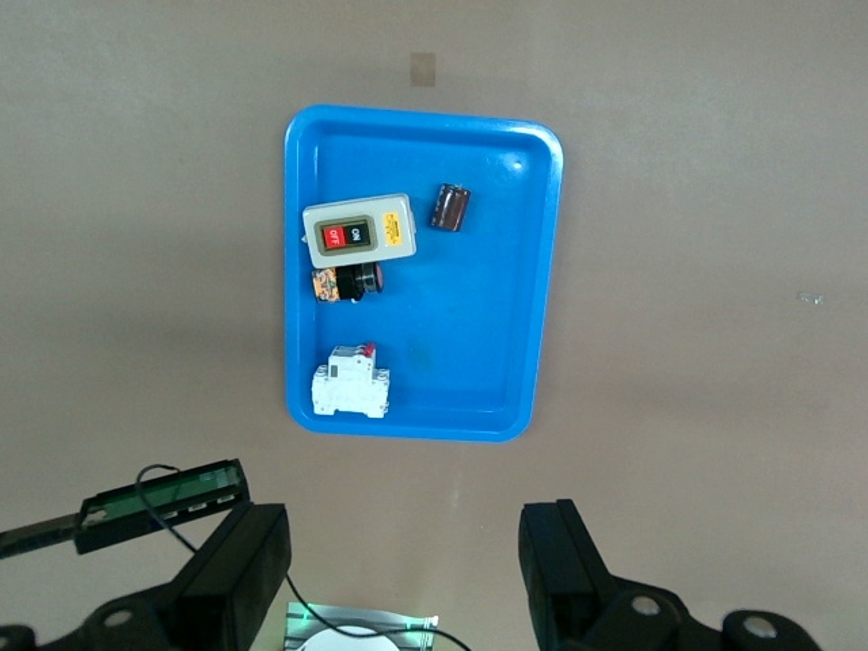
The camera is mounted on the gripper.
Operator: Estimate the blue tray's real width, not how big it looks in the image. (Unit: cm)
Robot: 26.5
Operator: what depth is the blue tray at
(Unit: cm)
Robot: 53.6
